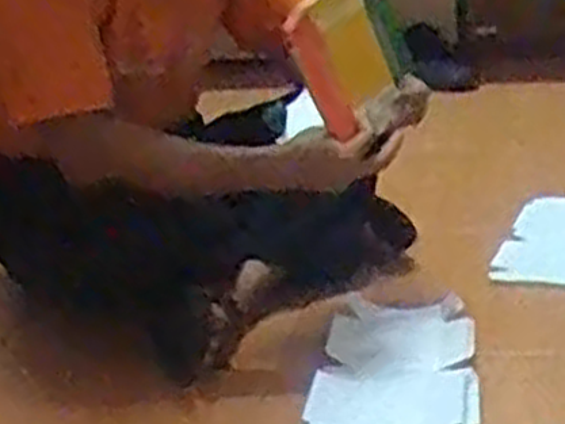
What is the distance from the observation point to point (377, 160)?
1.26 metres

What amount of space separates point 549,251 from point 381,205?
24.3 centimetres

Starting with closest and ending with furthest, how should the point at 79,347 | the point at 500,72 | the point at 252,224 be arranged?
the point at 252,224 < the point at 79,347 < the point at 500,72

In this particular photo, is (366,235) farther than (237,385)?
Yes

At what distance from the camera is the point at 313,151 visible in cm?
122.4

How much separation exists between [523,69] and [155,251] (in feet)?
4.35

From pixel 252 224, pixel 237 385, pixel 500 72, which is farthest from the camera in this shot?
pixel 500 72

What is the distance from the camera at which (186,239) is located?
139.3 cm

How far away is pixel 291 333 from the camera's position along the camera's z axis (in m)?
1.34

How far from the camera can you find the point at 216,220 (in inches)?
54.24

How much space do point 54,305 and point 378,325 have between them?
47.4cm

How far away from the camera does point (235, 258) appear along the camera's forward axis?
1.44 metres

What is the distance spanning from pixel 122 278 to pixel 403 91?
0.46 m

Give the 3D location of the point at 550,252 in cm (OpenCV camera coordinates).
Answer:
(37.1, 5.5, 144.3)

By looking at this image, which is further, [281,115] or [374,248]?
[374,248]

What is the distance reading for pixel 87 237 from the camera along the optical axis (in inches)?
55.51

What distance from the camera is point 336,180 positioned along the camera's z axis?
1.26 metres

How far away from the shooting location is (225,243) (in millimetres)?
1418

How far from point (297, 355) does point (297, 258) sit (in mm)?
210

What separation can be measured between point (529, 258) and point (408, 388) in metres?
0.34

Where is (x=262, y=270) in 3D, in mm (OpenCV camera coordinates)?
(-27, 80, 1452)

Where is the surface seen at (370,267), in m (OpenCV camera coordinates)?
(0.125, 0.079, 1.499)
